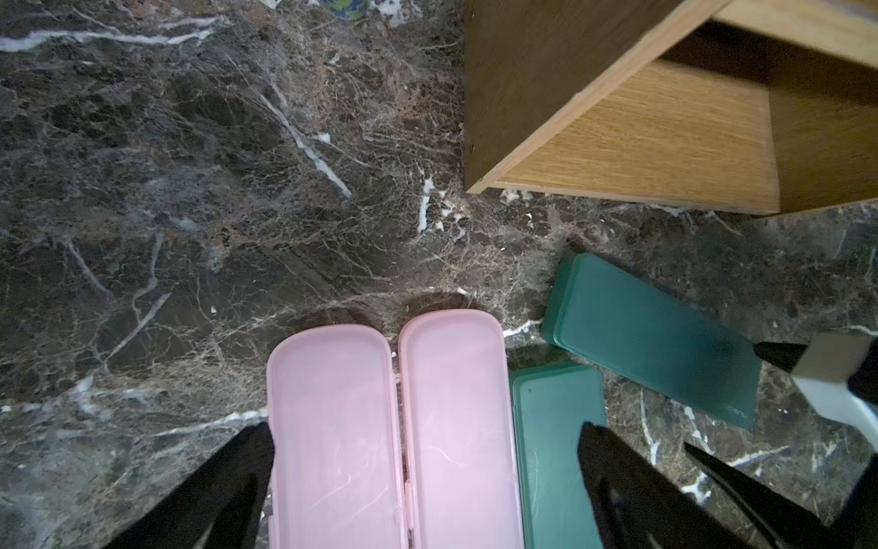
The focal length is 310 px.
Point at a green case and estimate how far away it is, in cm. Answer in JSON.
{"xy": [614, 321], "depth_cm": 23.3}
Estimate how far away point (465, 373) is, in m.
0.207
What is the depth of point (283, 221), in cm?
20.6
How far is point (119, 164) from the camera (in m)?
0.186
